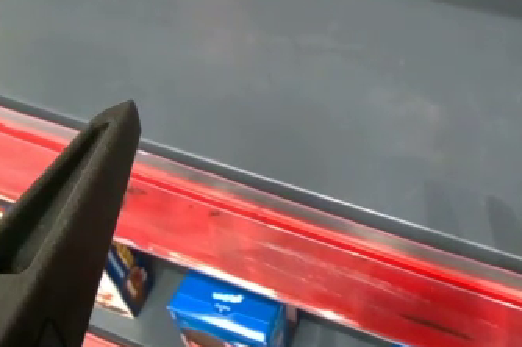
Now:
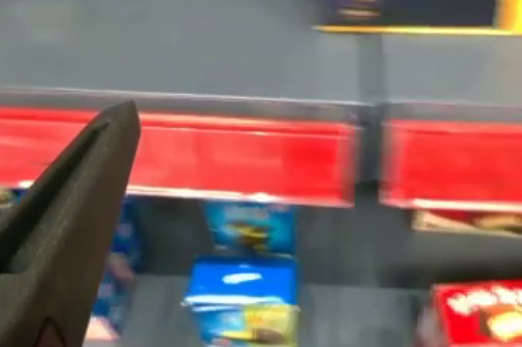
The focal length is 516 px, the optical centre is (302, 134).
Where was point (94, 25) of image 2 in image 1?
[471, 133]
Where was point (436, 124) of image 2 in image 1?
out of view
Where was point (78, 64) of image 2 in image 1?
[464, 194]
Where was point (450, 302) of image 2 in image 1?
out of view
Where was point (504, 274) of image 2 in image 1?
out of view
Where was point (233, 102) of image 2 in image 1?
out of view
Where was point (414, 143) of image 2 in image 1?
out of view
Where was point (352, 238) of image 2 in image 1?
out of view
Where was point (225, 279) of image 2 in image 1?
out of view
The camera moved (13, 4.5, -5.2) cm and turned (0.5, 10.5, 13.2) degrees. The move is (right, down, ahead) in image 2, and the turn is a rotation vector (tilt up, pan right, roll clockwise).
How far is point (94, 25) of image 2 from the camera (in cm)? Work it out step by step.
Same point in image 1: (471, 133)
Lens distortion: small
With the camera's turn undone = (471, 133) rotated by (-0.5, -10.5, -13.2) degrees = (368, 111)
Disparity in x = 368 − 94 = 274 px
Pixels from centre = 368 − 302 = 66 px
Depth = (focal length × move right − pixels from centre × move ahead) ÷ disparity = (516 × 13 − 66 × (-5.2)) ÷ 274 = (6708 − (-343.2)) ÷ 274 = 7051.2 ÷ 274 = 25.7 cm
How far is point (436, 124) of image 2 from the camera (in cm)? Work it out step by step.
Same point in image 1: out of view, so can't triangulate
Estimated depth ≈ 21.6 cm
